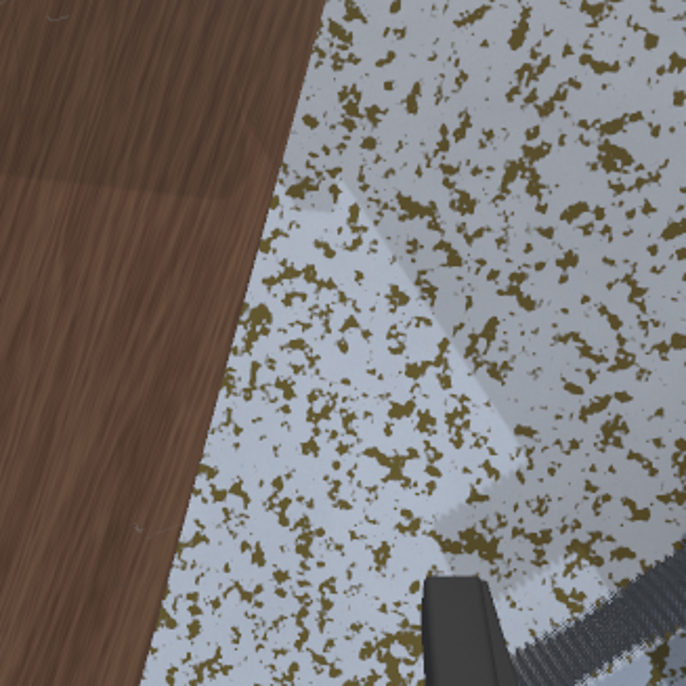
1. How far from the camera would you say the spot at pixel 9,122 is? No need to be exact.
0.20m.
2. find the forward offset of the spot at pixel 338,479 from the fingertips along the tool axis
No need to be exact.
0.06m.
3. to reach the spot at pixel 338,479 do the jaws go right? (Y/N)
Y.
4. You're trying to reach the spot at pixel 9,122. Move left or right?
Left.
